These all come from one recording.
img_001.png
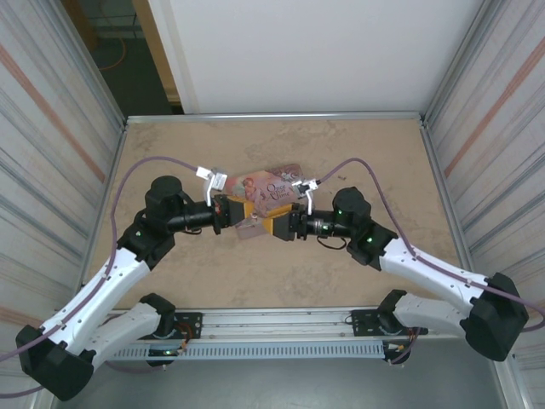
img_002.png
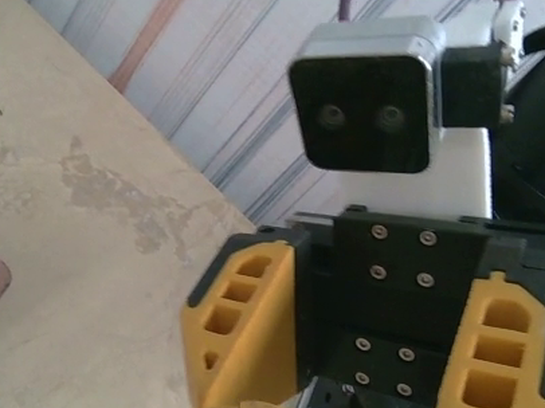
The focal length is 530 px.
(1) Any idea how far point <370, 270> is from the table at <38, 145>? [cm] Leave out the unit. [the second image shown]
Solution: 48
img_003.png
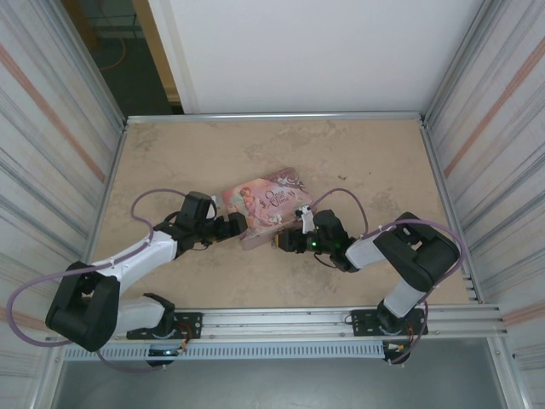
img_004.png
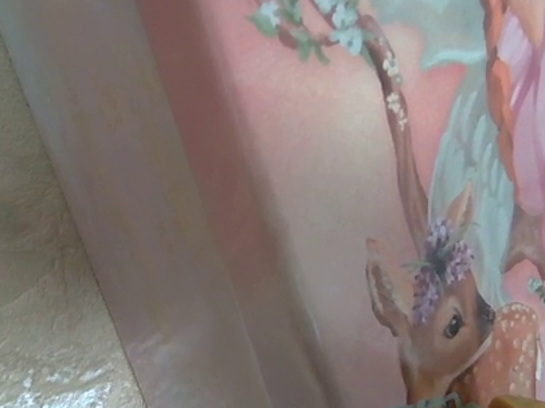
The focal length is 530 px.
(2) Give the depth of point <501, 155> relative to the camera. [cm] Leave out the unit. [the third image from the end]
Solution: 22
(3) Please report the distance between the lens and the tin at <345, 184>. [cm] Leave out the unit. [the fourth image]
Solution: 7
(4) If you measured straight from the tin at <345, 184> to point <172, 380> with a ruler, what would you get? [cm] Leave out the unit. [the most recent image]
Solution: 7
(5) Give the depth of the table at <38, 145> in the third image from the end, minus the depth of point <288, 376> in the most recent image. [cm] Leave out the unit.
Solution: 48
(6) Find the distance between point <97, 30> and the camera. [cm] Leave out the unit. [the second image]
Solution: 80
